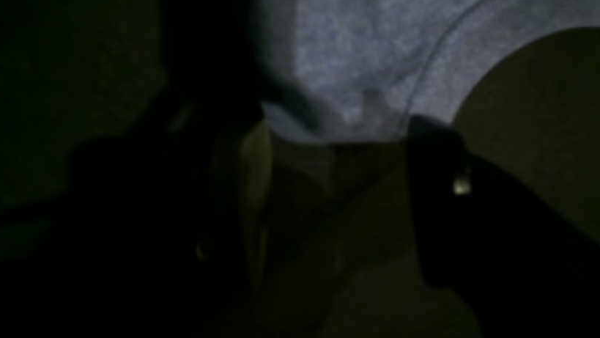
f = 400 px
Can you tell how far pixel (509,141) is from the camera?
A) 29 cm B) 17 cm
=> B)
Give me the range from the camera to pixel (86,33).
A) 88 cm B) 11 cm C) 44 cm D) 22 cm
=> B)
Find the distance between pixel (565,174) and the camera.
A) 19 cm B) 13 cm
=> A)
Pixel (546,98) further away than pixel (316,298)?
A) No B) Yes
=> B)
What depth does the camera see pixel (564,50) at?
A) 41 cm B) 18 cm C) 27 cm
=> B)
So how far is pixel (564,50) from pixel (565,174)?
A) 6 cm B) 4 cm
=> A)
